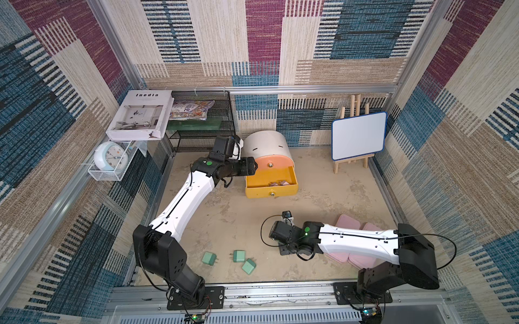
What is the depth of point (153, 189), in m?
1.07
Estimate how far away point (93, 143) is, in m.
0.70
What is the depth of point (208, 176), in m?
0.54
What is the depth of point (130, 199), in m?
0.88
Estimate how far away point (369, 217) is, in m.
0.95
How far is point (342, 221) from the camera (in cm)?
91.2
